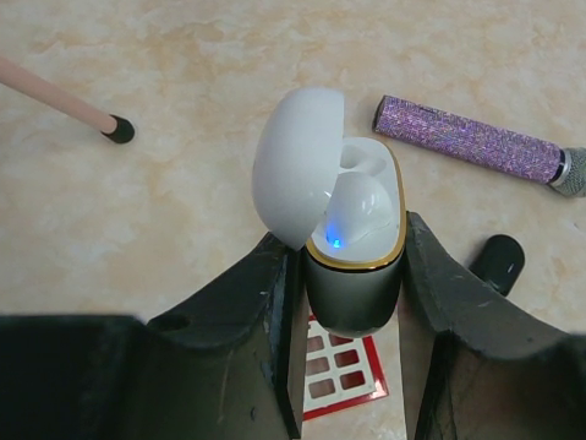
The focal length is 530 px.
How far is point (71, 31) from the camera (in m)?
0.466
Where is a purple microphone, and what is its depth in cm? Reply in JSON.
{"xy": [500, 150], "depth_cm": 50.3}
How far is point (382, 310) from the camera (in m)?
0.120
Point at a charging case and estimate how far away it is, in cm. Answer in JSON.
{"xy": [327, 175], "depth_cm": 10.6}
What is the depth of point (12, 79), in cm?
29.5
